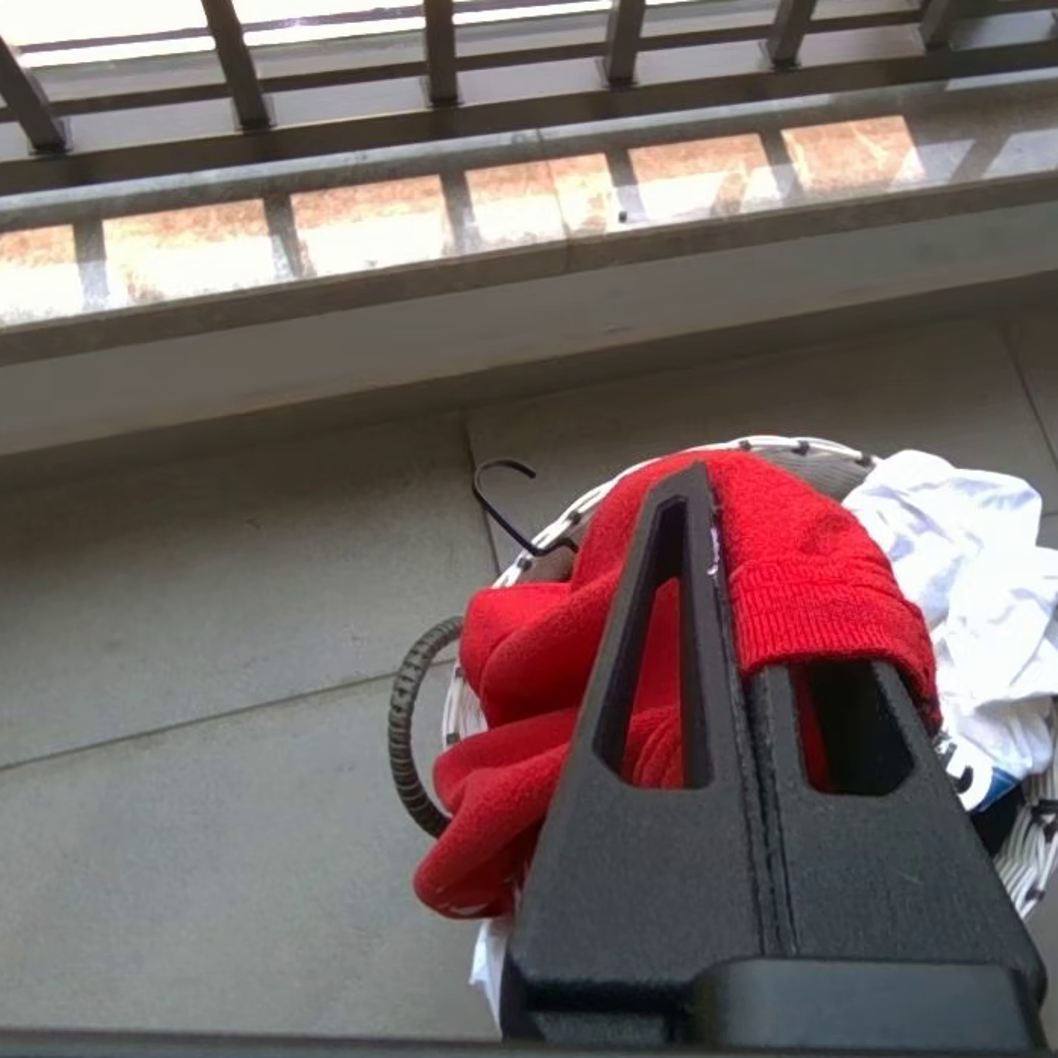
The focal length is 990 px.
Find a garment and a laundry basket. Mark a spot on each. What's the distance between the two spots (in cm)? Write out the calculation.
Garment: pixel (946, 515), depth ≈ 59.3 cm
Laundry basket: pixel (1054, 800), depth ≈ 57.6 cm
Difference in the image plane ≈ 17.9 cm
Depth difference = 59.3 - 57.6 = 1.7 cm
Straight-line distance = √(difference in the image plane² + depth difference²) = √(17.9² + 1.7²) = 18.0 cm
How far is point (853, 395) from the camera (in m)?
1.017
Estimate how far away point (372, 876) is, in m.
0.829
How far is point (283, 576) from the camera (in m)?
0.888
